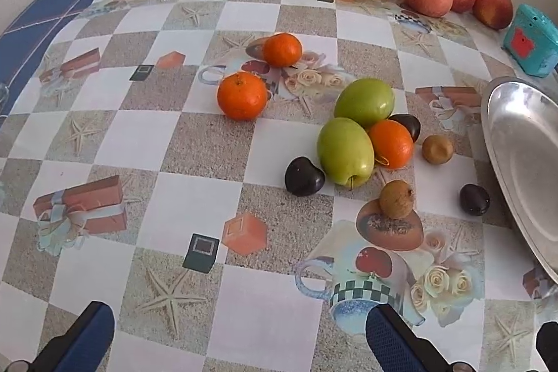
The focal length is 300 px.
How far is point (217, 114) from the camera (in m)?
0.248
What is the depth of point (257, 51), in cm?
27.5
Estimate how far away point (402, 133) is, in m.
0.188
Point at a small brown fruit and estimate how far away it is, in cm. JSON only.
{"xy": [397, 199], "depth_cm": 18.2}
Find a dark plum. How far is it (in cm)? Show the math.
Location: (303, 175)
Edge pixels: (287, 166), (317, 192)
Apparent size = √((317 − 287)² + (192 − 166)²) = 40 px
True size ≈ 2.7 cm
Distance = focal length × true size ÷ apparent size = 300 × 2.7 ÷ 40 = 20.2 cm
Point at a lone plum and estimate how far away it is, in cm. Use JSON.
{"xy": [474, 200], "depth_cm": 17.9}
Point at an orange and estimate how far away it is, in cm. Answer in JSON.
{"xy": [391, 143], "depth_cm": 18.9}
